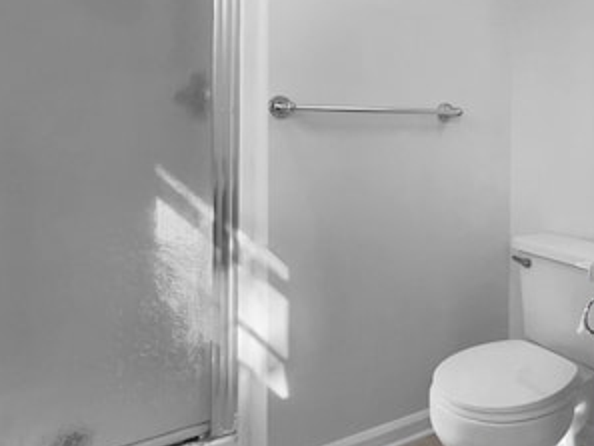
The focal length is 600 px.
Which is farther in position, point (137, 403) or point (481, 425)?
point (137, 403)

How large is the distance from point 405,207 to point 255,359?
711 mm

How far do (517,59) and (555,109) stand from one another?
0.29 metres

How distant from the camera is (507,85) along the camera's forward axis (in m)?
2.23

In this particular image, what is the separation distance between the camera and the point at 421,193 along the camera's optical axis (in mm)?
2106

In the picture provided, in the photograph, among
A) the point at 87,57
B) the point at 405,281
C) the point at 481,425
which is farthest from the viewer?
the point at 405,281

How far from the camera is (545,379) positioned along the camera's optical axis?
1563 mm

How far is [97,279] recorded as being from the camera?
184 centimetres

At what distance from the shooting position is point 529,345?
5.97 ft

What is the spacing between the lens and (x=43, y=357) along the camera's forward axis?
180cm

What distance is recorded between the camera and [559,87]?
6.61 feet

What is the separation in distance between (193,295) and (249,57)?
75cm

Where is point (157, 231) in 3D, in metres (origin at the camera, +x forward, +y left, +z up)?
(1.89, 0.39, -0.03)

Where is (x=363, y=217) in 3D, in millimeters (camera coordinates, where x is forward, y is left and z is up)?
(2019, -231, 19)

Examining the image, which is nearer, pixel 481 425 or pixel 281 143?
pixel 481 425

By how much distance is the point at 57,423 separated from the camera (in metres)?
1.82

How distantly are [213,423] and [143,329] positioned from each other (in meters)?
0.39

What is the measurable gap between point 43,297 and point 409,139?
1193 mm

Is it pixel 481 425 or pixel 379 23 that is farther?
pixel 379 23

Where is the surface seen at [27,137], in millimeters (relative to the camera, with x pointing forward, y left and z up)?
(1733, 662, 216)

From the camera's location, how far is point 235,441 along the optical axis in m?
2.00

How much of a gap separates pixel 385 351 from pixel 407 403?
0.76ft

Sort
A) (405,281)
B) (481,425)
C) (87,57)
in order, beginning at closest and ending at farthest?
(481,425), (87,57), (405,281)
